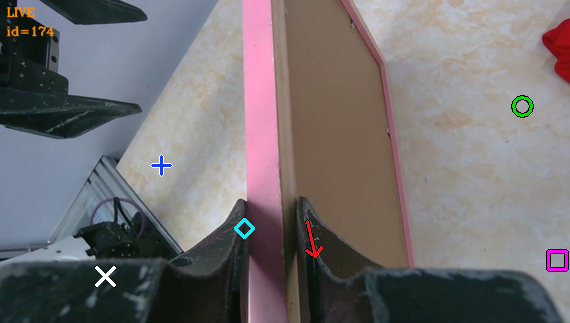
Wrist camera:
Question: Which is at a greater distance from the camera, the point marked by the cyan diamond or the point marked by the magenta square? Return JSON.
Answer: {"answer": "point marked by the magenta square"}

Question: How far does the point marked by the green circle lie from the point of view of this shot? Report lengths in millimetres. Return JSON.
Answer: {"answer_mm": 380}

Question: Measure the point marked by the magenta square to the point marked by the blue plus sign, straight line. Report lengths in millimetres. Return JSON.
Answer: {"answer_mm": 675}

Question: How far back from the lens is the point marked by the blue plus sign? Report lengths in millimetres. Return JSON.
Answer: {"answer_mm": 640}

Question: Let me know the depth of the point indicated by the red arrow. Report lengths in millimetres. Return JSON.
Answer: {"answer_mm": 80}

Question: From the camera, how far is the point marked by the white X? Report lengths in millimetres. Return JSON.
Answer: {"answer_mm": 32}

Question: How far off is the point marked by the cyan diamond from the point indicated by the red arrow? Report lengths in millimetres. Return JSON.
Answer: {"answer_mm": 31}

